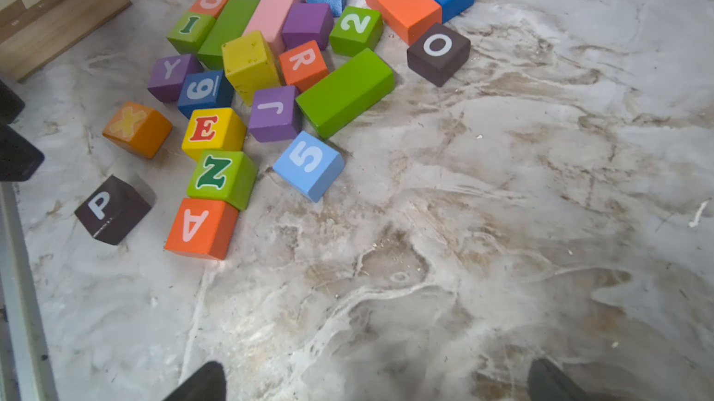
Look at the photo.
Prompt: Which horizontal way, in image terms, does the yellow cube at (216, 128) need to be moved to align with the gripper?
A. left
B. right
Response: B

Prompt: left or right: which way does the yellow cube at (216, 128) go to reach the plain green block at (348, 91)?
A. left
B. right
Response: B

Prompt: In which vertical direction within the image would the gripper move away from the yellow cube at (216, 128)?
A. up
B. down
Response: B

